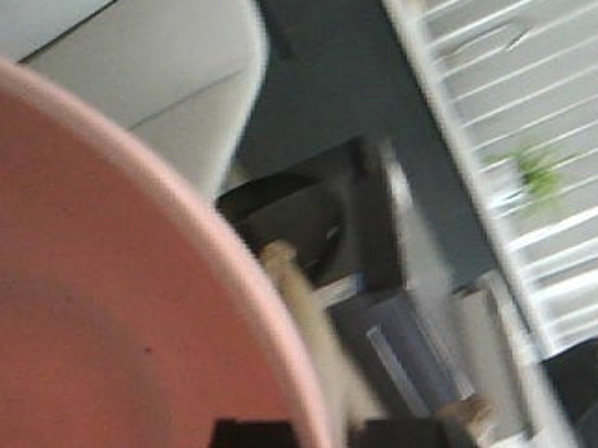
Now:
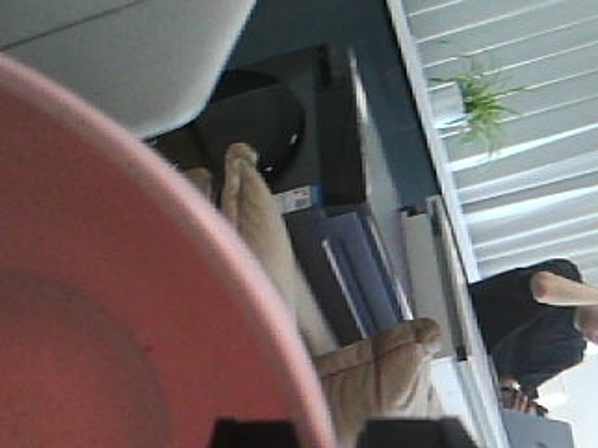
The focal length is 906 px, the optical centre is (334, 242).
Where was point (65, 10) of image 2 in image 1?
hidden
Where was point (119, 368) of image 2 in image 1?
moved
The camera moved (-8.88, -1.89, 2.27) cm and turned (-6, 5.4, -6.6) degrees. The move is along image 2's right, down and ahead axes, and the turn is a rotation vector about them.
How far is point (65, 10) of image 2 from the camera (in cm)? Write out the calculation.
Same point in image 1: hidden, so can't triangulate
Depth by eye ≈ 102.7 cm
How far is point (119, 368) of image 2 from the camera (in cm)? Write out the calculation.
Same point in image 1: it moved, so can't triangulate
Depth by eye ≈ 15.1 cm
